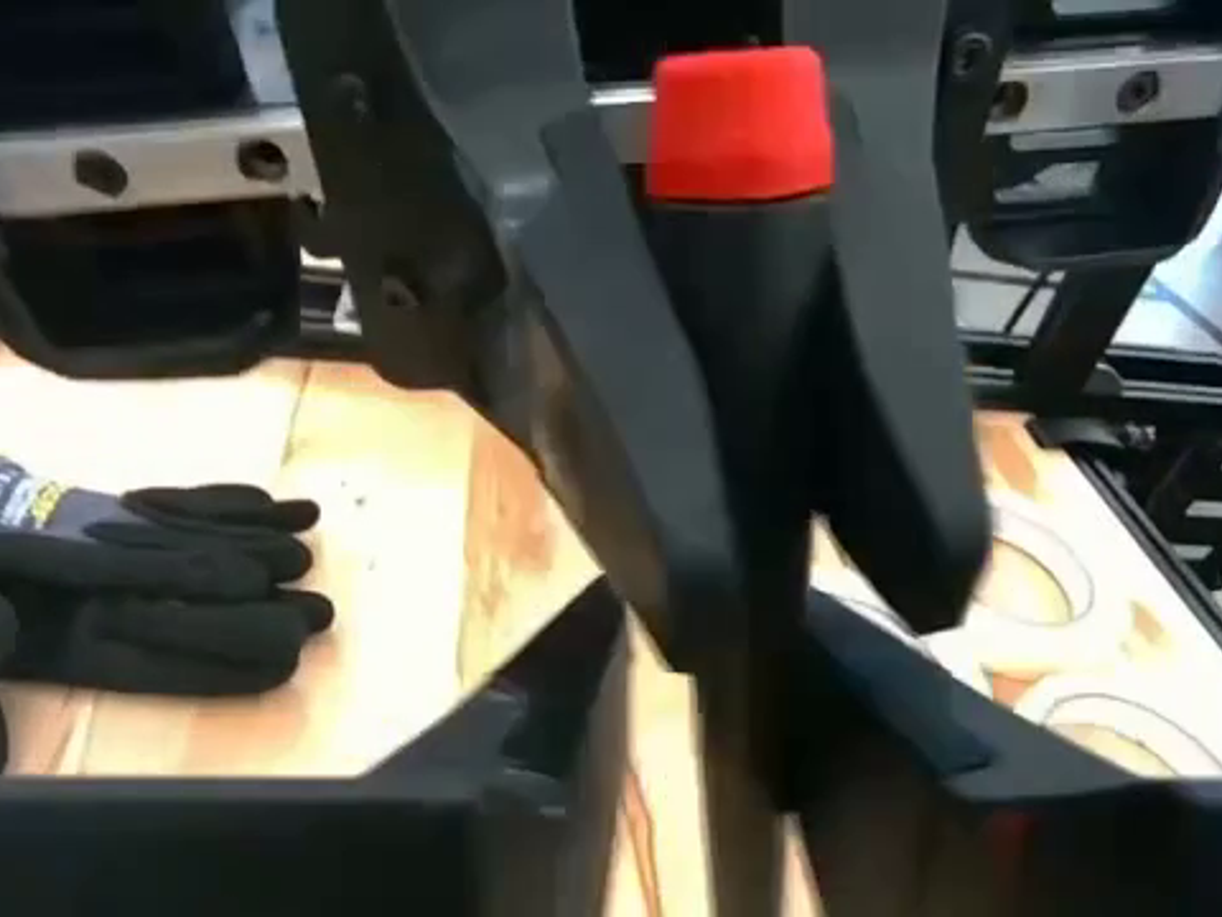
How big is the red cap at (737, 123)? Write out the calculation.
Physical size ≈ 1.3 cm
Opposite edges: (650, 123), (828, 123)
Size in the image = 828 - 650 = 178 px
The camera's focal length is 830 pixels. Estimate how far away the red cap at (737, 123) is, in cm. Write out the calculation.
Depth = focal length * physical size / size in the image = 830 * 1.3 / 178 = 6.1 cm
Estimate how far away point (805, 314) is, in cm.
6.3
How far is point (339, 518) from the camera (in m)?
0.37
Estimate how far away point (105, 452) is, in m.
0.38
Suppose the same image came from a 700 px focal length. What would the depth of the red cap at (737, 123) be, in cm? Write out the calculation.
Depth = focal length * physical size / size in the image = 700 * 1.3 / 178 = 5.1 cm
